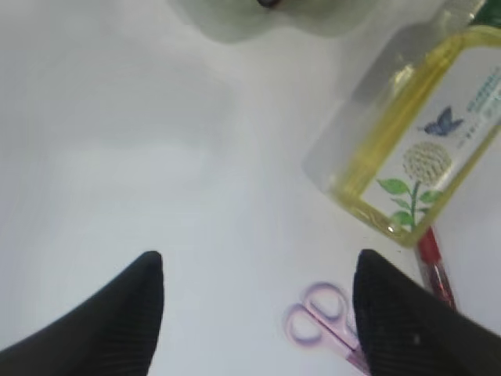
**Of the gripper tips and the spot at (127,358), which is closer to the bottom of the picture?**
the spot at (127,358)

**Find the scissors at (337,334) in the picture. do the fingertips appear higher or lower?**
higher

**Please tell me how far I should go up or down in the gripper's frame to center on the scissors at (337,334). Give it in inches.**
down by 5.8

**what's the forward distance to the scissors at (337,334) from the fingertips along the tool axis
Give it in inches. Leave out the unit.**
5.2

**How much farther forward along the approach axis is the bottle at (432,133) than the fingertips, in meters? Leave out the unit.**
0.121

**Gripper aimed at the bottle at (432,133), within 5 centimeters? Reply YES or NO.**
NO

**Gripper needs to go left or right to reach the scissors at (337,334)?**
right

